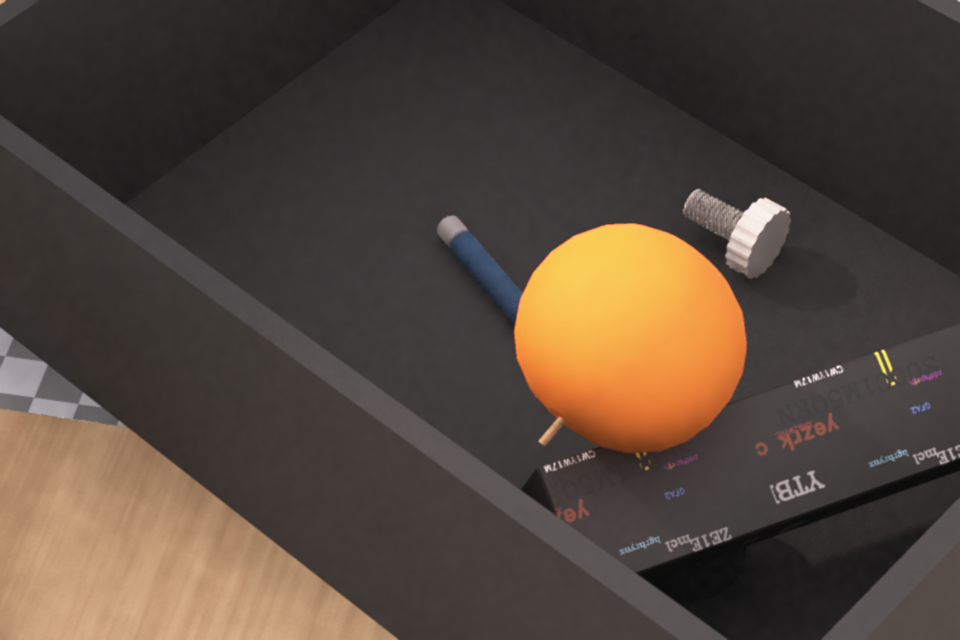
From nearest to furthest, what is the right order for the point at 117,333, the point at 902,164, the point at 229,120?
the point at 117,333 → the point at 902,164 → the point at 229,120

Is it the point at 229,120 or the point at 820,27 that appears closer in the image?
the point at 820,27

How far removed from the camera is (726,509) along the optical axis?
76.5cm

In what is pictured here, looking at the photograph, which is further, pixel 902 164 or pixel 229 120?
pixel 229 120

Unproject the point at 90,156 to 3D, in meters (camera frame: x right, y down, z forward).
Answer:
(-0.146, -0.061, 0.911)

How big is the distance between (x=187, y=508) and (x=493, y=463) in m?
0.11

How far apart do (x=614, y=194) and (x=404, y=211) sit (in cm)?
8.1

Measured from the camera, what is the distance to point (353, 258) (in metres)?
0.92

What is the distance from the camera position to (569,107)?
968 millimetres

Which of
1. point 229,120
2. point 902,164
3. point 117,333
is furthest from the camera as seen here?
point 229,120

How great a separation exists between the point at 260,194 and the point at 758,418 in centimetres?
25.4

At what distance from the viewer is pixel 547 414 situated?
2.846 feet

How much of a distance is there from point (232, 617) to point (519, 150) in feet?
0.77

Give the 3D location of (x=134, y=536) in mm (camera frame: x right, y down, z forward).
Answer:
(-120, 75, 843)

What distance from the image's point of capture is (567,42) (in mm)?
992

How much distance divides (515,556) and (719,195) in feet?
0.87

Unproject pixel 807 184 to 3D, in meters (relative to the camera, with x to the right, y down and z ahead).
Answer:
(0.126, -0.052, 0.935)

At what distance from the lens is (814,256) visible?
0.91 metres

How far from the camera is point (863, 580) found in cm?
81.7

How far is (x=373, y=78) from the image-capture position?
982 millimetres

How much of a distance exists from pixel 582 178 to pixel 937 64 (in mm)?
159

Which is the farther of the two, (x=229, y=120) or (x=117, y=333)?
(x=229, y=120)

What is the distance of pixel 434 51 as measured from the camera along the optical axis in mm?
991
